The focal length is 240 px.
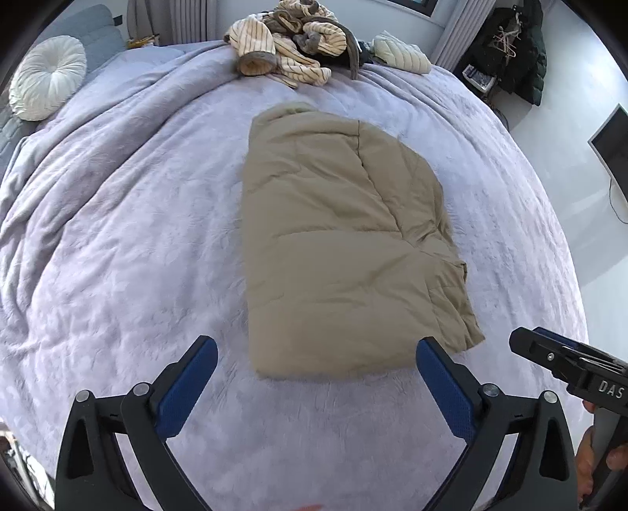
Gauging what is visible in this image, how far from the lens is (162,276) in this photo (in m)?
0.295

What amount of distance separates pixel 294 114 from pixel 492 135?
0.879 m

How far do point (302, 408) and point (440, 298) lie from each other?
0.199 metres

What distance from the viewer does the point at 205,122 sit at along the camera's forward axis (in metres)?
0.432

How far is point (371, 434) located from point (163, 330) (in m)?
0.299

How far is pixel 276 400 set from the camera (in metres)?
0.254

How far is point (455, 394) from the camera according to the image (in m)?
0.068

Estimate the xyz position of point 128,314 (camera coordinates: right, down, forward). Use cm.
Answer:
(-26.2, 6.4, 26.2)

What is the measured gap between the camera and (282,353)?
20.5cm

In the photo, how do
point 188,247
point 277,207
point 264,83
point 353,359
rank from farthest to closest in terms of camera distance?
point 264,83 > point 188,247 > point 277,207 > point 353,359

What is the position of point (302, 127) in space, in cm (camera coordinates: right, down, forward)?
(-1.6, -16.7, 25.4)

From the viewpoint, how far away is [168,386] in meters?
0.068

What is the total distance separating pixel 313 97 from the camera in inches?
20.34

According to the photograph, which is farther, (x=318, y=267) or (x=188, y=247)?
(x=188, y=247)

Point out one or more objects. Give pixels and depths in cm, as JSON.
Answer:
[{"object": "tan padded jacket", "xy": [345, 251], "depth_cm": 22.1}, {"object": "lavender bedspread", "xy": [117, 235], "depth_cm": 30.5}]

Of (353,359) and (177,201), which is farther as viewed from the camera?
(177,201)

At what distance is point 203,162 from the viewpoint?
38.8cm

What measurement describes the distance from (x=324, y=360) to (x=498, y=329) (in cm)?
36.0
